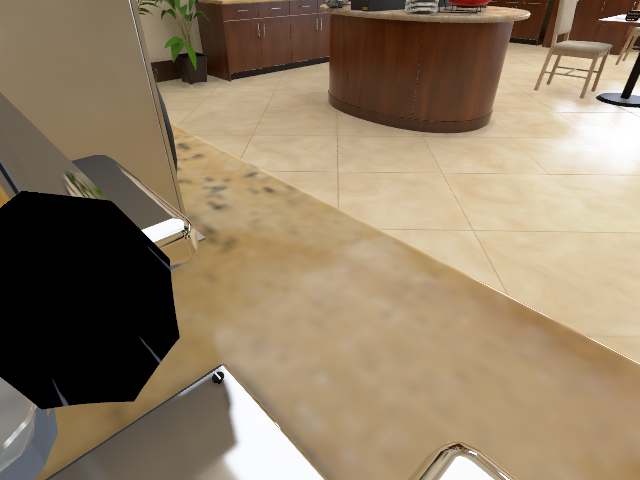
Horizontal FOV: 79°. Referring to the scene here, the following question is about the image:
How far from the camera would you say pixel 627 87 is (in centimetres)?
394.2

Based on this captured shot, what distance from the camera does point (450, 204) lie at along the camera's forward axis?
2.245m

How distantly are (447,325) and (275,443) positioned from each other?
0.576 feet

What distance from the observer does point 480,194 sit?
234.5 cm

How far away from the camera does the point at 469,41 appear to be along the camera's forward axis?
2845 mm

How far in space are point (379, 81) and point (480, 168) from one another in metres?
1.199

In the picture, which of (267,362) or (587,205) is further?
(587,205)

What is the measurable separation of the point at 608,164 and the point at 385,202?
5.665 ft

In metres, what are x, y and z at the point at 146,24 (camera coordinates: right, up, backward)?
(-1.994, 2.476, -4.429)

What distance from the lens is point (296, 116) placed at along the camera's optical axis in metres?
3.625

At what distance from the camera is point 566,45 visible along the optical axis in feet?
13.240

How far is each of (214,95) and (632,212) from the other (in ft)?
12.685

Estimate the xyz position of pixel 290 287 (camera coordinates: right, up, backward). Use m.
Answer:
(-0.029, -0.046, -0.375)

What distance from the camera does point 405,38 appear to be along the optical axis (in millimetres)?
2959

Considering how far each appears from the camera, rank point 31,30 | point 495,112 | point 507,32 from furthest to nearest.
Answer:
point 495,112 → point 507,32 → point 31,30

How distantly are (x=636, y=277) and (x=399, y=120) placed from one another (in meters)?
2.112

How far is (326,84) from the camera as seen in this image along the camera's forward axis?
465.9cm

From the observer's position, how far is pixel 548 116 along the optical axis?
3.609 metres

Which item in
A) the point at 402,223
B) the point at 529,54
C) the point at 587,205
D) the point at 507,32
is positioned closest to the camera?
the point at 402,223

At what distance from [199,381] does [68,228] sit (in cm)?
27.7

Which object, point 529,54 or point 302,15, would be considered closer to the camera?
point 302,15

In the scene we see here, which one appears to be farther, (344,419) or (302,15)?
(302,15)

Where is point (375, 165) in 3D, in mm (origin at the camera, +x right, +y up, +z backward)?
(389, 522, -2701)
